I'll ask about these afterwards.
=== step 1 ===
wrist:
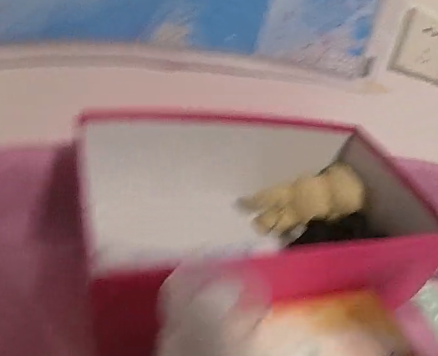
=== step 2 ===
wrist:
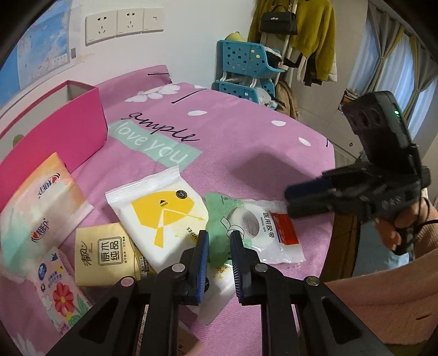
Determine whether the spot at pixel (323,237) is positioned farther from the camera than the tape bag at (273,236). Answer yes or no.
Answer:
Yes.
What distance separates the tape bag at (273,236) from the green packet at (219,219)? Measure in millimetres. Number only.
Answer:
52
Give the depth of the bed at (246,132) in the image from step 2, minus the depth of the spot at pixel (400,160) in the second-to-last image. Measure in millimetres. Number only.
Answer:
-256
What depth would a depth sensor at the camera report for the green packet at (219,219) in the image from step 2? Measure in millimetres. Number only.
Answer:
141
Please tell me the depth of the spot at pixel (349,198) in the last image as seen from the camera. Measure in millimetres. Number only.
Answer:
102
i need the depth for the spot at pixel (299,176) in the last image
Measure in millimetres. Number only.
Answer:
223
